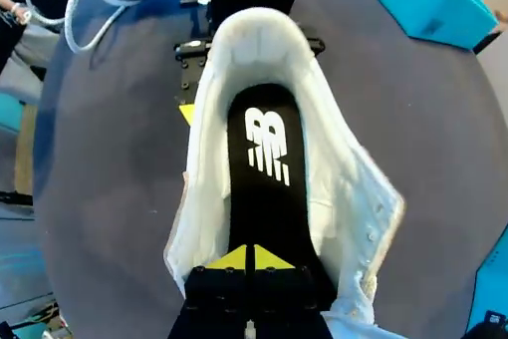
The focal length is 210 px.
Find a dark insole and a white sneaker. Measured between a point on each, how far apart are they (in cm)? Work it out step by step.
Dark insole: pixel (269, 205), depth ≈ 14.8 cm
White sneaker: pixel (280, 177), depth ≈ 14.9 cm
Gap in the image plane ≈ 2.1 cm
Depth gap = 14.9 - 14.8 = 0.1 cm
Distance = √(gap in the image plane² + depth gap²) = √(2.1² + 0.1²) = 2.1 cm
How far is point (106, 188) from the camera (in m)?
0.187
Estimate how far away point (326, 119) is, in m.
0.112
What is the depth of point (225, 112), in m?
0.149
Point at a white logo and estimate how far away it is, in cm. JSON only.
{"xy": [264, 128], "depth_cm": 15.4}
